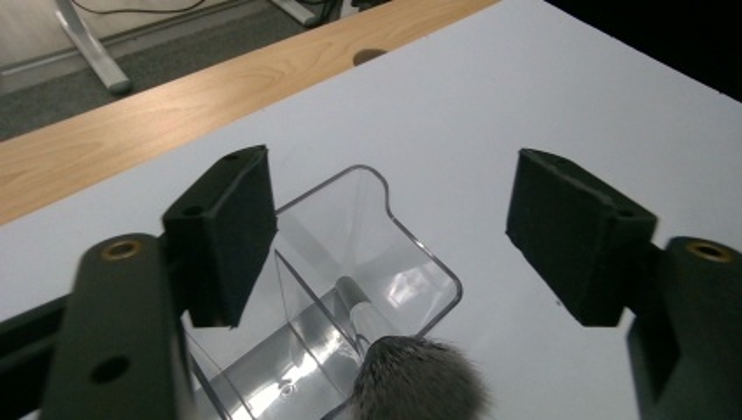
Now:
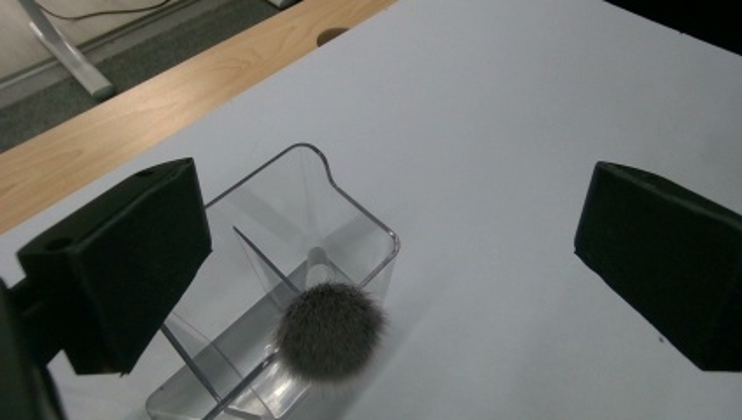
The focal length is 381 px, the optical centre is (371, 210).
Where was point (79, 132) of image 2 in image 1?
[100, 123]
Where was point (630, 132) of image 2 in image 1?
[671, 187]
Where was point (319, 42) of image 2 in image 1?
[356, 61]
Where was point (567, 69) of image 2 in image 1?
[607, 116]
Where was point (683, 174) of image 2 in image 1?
[727, 237]
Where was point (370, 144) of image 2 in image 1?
[404, 170]
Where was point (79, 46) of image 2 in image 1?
[102, 39]
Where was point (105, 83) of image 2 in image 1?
[123, 78]
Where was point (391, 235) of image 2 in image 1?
[452, 277]
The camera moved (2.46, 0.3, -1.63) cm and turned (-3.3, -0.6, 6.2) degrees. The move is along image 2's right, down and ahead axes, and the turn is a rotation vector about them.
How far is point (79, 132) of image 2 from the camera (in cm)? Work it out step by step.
Match in image 1: (100, 123)
Lens distortion: small
Corrected for the turn = (100, 123) rotated by (3.3, 0.6, -6.2) degrees = (94, 130)
Parallax in x = 94 - 79 = 15 px
Pixels from centre = 94 - 371 = -277 px
Depth = (focal length * move right - pixels from centre * move ahead) / parallax = (381 * 2.46 - (-277) * (-1.63)) / 15 = (937.26 - 451.51) / 15 = 485.75 / 15 = 32.4 cm
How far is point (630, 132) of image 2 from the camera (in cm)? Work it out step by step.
Match in image 1: (671, 187)
Lens distortion: small
Corrected for the turn = (671, 187) rotated by (3.3, 0.6, -6.2) degrees = (674, 132)
Parallax in x = 674 - 630 = 44 px
Pixels from centre = 674 - 371 = 303 px
Depth = (focal length * move right - pixels from centre * move ahead) / parallax = (381 * 2.46 - 303 * (-1.63)) / 44 = (937.26 - (-493.89)) / 44 = 1431.15 / 44 = 32.5 cm
